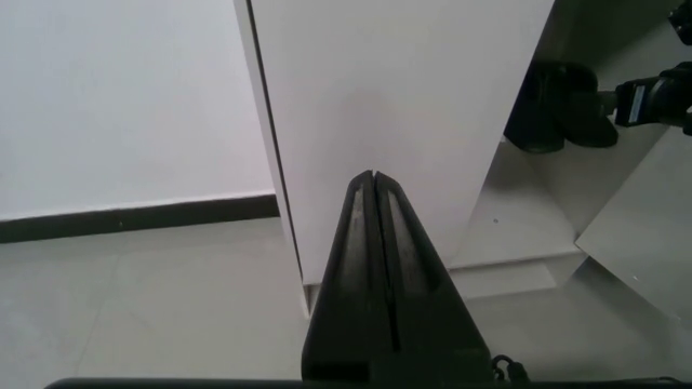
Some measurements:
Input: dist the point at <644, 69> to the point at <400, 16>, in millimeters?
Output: roughly 368 millimeters
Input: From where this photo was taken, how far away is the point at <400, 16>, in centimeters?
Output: 25.7 centimeters.
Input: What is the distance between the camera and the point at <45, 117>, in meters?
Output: I'd say 0.530 meters.
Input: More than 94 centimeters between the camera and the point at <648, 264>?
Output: nope
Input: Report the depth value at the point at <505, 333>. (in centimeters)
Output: Its depth is about 60.0 centimeters.
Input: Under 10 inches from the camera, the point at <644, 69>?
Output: nope
